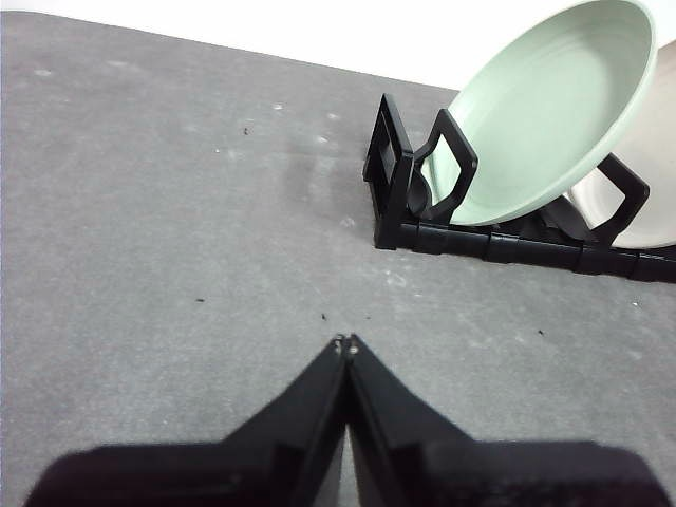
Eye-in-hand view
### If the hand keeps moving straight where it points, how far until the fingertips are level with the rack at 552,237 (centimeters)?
25.5 cm

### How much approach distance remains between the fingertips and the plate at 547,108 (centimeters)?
27.5 cm

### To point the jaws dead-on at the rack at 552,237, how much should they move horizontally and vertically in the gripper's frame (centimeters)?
16.7 cm right, then 5.2 cm down

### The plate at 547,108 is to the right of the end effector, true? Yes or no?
Yes

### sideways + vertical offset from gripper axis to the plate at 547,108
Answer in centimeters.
15.6 cm right, then 4.7 cm up

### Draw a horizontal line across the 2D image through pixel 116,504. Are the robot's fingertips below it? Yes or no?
No

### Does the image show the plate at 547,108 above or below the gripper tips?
Above

